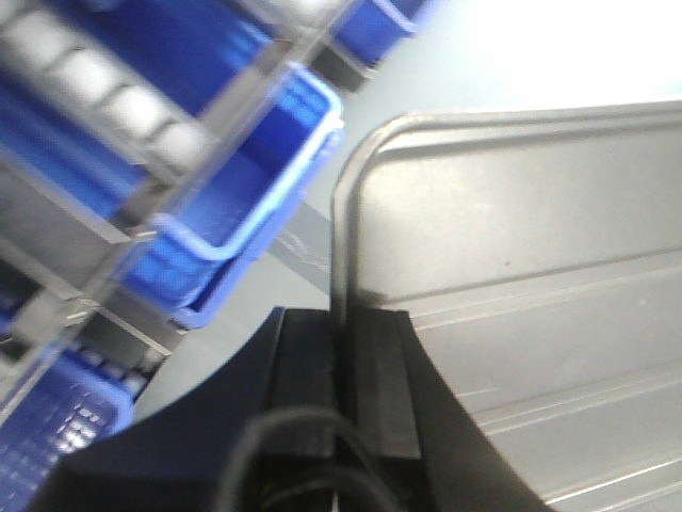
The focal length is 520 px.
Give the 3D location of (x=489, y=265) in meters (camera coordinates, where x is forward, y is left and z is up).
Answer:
(0.148, -0.045, -0.009)

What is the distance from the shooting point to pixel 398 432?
3.06 inches

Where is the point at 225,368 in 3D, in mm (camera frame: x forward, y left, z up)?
(92, 18, -24)

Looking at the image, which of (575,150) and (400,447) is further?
(575,150)

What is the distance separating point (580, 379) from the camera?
175 millimetres

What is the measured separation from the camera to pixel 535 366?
166mm

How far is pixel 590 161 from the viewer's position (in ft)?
0.502

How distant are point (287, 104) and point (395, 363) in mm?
780

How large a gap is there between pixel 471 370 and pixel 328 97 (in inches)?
26.40

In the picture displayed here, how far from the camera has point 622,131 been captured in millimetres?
156

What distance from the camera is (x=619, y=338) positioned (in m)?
0.177

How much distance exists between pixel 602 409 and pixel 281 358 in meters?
0.140

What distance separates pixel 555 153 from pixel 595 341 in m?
0.067

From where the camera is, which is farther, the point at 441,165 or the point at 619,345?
the point at 619,345

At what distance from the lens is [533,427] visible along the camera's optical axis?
17.5 centimetres

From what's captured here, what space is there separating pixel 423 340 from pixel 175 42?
73.7 cm

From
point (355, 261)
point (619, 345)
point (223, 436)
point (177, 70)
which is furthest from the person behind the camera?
point (177, 70)

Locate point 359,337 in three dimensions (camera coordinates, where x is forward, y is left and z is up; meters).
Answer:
(0.105, -0.006, -0.021)

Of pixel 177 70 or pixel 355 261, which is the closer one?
pixel 355 261

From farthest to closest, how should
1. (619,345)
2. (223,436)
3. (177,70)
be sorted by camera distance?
(177,70) → (619,345) → (223,436)

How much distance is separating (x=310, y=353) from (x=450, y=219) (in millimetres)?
61

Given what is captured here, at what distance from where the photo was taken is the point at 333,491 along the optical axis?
7.3 cm

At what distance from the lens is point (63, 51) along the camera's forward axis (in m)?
0.317
